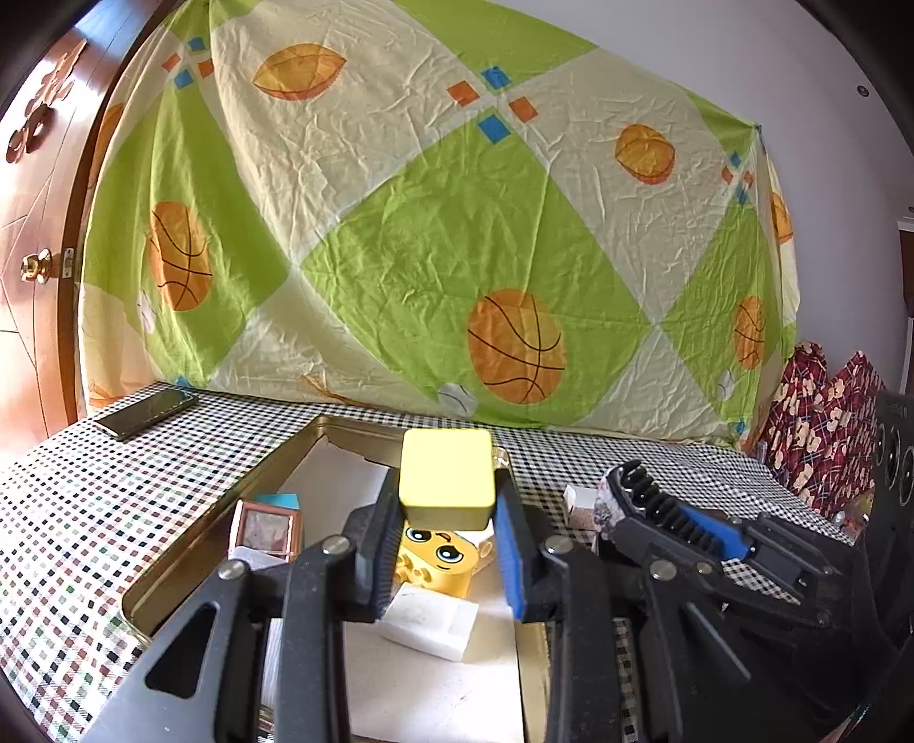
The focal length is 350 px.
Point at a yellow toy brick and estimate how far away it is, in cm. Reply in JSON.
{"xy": [445, 465], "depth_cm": 10.8}
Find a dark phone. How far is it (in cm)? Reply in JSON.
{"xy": [147, 411], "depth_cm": 32.9}
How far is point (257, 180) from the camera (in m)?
0.357
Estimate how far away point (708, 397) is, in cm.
54.6
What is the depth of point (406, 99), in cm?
34.8
